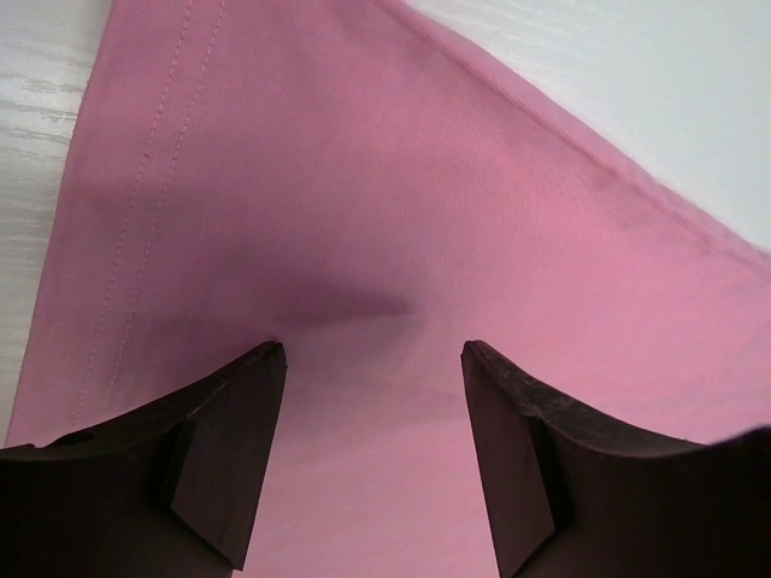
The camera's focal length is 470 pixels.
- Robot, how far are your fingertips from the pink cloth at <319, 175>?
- 55 mm
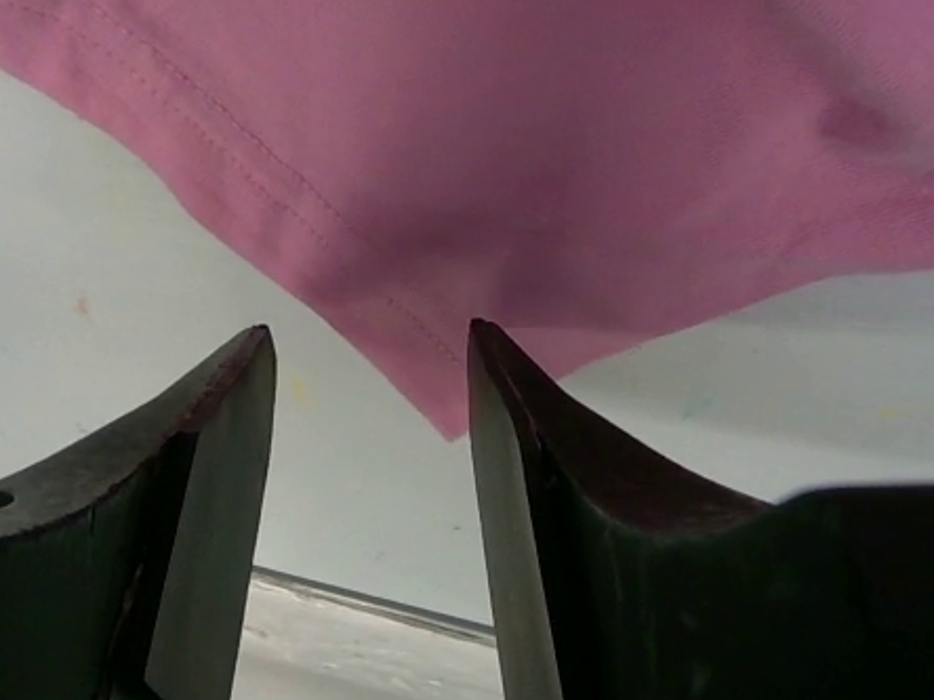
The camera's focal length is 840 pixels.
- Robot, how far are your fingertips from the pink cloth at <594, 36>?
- 68 mm
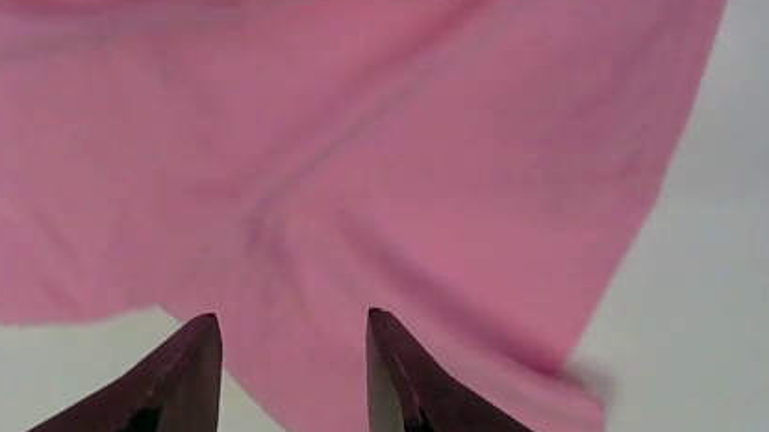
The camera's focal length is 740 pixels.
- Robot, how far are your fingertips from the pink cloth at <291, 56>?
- 121 mm
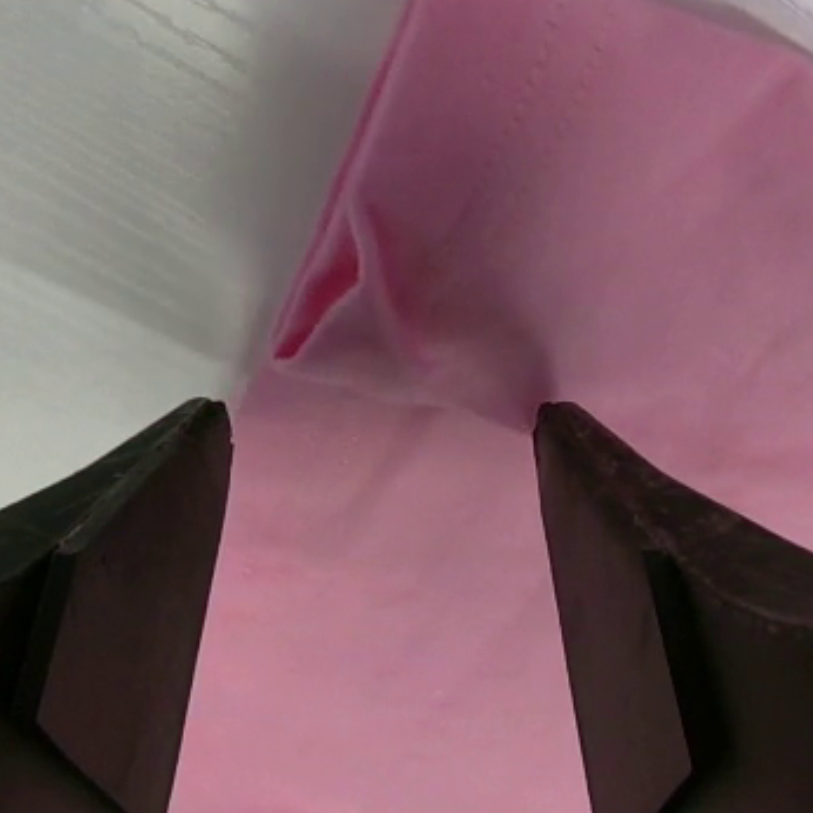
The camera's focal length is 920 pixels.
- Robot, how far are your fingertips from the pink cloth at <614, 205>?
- 50 mm
